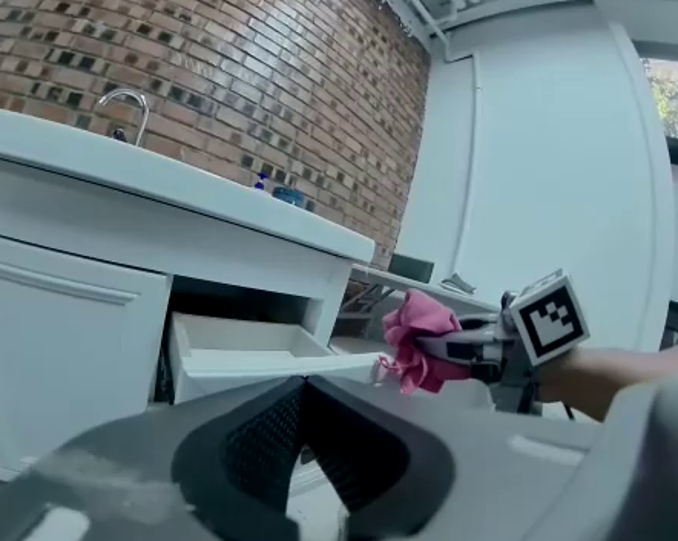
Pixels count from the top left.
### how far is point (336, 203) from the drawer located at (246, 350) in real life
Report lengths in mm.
804

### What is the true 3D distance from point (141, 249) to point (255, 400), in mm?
277

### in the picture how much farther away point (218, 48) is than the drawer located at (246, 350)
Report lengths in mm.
121

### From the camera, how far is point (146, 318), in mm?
248

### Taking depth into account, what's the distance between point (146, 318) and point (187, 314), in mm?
79

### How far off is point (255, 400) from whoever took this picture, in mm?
78

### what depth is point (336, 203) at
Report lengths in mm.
1038

